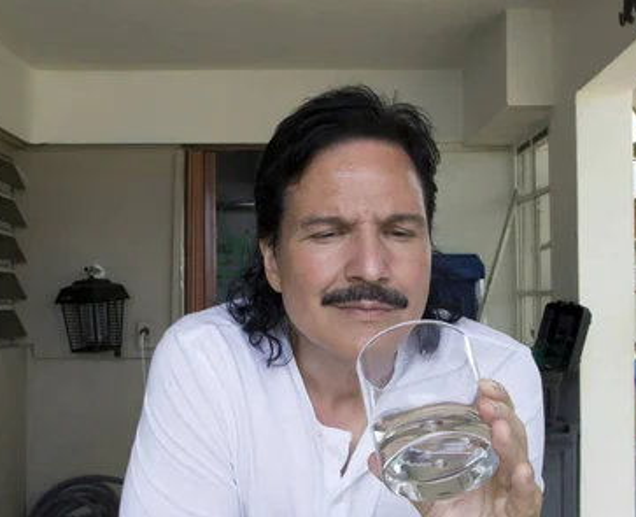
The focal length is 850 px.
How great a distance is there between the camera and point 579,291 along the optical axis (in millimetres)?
2742

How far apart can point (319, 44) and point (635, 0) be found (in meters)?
1.40

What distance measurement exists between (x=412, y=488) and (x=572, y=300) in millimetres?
2185

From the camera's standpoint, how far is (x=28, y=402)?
3.73 m

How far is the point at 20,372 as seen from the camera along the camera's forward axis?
3648 mm

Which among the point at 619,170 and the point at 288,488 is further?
the point at 619,170

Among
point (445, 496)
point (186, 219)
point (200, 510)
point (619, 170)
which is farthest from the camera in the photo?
point (186, 219)

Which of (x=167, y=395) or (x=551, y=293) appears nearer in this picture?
(x=167, y=395)

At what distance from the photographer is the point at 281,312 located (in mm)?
1366

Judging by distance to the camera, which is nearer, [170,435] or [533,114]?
[170,435]

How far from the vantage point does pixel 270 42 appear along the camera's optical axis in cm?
329

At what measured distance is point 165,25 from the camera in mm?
3081

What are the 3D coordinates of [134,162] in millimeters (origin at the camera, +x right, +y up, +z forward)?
(-807, 420, 3745)

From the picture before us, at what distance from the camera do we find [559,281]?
9.69 ft

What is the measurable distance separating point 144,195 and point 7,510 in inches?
57.2

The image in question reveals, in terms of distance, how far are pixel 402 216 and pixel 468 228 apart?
9.14ft

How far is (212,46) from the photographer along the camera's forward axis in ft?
10.9

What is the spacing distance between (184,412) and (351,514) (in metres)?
0.28

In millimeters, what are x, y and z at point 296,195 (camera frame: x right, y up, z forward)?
(-30, 90, 1228)

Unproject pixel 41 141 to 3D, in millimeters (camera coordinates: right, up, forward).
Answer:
(-1182, 498, 3648)

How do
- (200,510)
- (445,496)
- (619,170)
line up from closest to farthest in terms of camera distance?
(445,496)
(200,510)
(619,170)

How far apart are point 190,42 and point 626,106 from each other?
161 cm

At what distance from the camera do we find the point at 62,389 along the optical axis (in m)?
3.74
